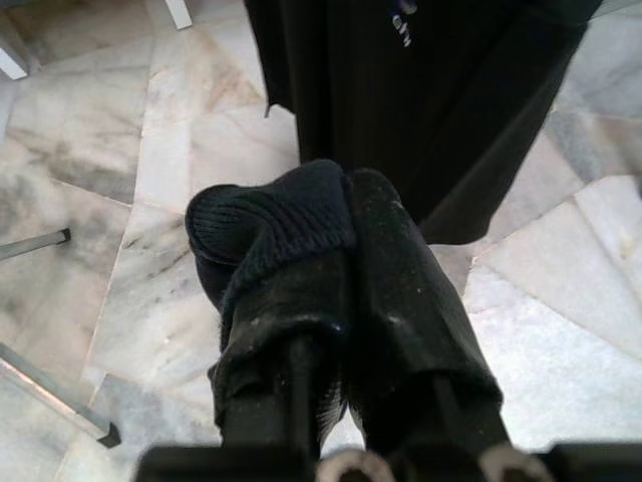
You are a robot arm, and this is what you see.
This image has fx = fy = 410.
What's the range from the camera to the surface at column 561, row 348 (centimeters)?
70.3 cm or so.
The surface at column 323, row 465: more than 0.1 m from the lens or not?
No
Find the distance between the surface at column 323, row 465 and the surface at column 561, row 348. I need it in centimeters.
Looks like 77.8 cm.
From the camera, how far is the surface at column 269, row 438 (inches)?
The surface at column 269, row 438 sits about 2.9 in away.
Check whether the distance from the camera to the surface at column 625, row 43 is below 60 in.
Yes
